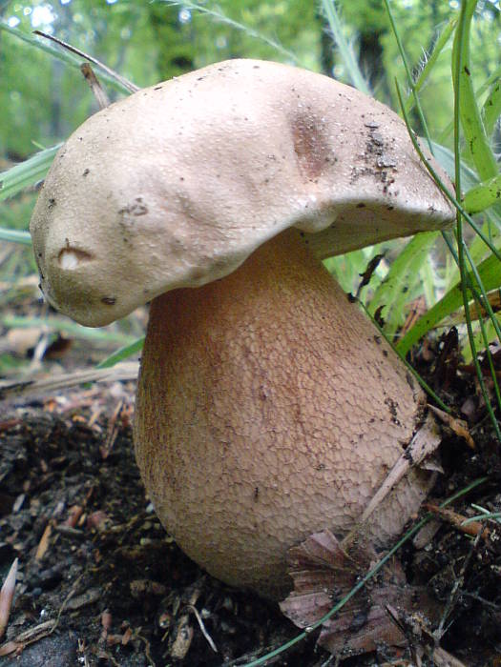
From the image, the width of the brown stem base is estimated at 2.7 inches.
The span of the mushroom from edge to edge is 3.7 inches.
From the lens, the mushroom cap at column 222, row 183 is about 6.0 inches away.
